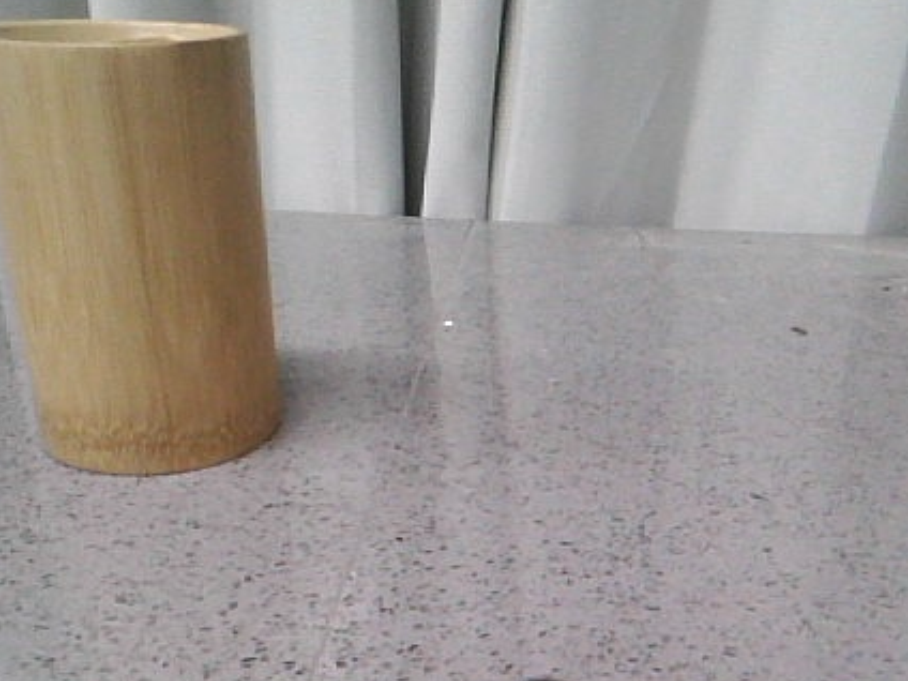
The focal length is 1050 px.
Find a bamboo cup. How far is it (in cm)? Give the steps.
Position in the image: (118, 123)
Edge pixels: (8, 254), (261, 230)
Span in pixels = sqrt((261 - 8)^2 + (254 - 230)^2) = 254 px
Actual span: about 7.2 cm
Distance = focal length * actual span / span in pixels = 1050 * 7.2 / 254 = 29.8 cm
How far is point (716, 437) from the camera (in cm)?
37.9
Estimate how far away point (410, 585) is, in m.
0.286
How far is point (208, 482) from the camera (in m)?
0.333
